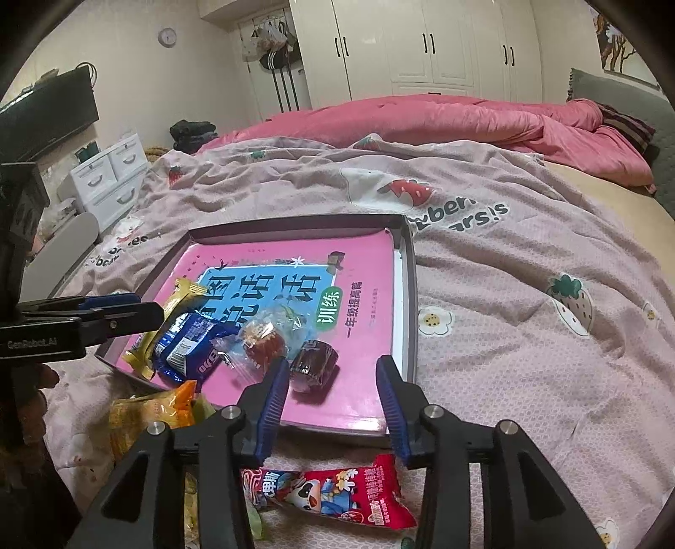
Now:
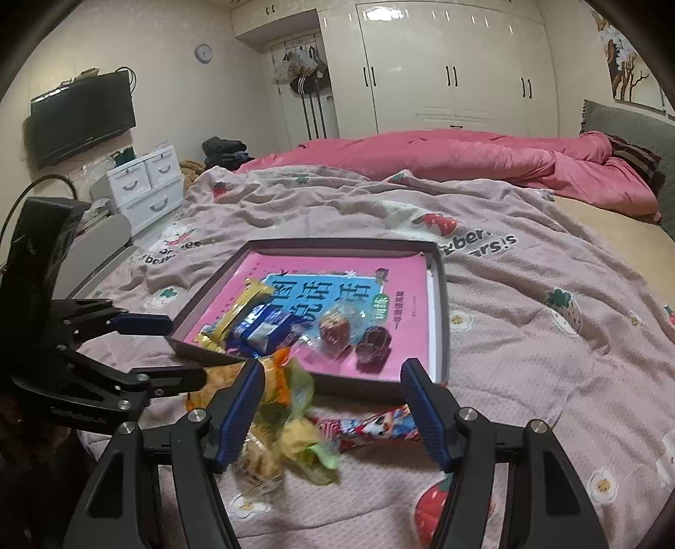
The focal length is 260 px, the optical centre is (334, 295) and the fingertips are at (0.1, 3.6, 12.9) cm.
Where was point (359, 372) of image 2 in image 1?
[295, 403]
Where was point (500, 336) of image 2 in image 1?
[491, 342]
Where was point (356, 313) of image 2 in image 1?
[289, 322]
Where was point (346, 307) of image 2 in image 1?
[275, 315]
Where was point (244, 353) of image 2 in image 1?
[166, 377]
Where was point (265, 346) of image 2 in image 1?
[184, 370]
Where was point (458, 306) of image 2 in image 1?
[434, 300]
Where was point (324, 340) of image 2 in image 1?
[249, 361]
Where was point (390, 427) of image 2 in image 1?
[317, 503]
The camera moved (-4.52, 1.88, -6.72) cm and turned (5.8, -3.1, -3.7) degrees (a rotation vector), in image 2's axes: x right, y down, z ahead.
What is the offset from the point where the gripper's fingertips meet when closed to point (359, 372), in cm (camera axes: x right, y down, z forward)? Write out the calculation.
Same point in image 1: (295, 403)
Lens distortion: small
Without the rotation = (295, 403) rotated by (-5.8, 3.1, 3.7) degrees = (300, 432)
Shift in y = 432 - 372 = 60 px
Pixels from centre = 432 - 295 = 137 px
Depth = (focal length * move down - pixels from centre * move ahead) / shift = (260 * 1.88 - 137 * (-6.72)) / 60 = (488.8 - (-920.64)) / 60 = 1409.44 / 60 = 23.5 cm
Right of the camera ~ 2.4 cm
Down from the camera ~ 7.2 cm
From the fingertips = (right, down, depth) - fingertips = (2.4, 7.2, 23.5) - (0.1, 3.6, 12.9) = (2.3, 3.6, 10.6) cm
Between the fingers? no
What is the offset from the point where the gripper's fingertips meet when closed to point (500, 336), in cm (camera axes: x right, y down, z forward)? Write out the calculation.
Same point in image 1: (491, 342)
Lens distortion: noticeable, but triangulation still works here
Without the rotation = (491, 342) rotated by (-5.8, 3.1, 3.7) degrees = (511, 383)
Shift in y = 383 - 336 = 47 px
Pixels from centre = 383 - 295 = 88 px
Depth = (focal length * move down - pixels from centre * move ahead) / shift = (260 * 1.88 - 88 * (-6.72)) / 47 = (488.8 - (-591.36)) / 47 = 1080.16 / 47 = 23.0 cm
Right of the camera ~ 17.5 cm
Down from the camera ~ 4.3 cm
From the fingertips = (right, down, depth) - fingertips = (17.5, 4.3, 23.0) - (0.1, 3.6, 12.9) = (17.4, 0.7, 10.1) cm
Between the fingers? no
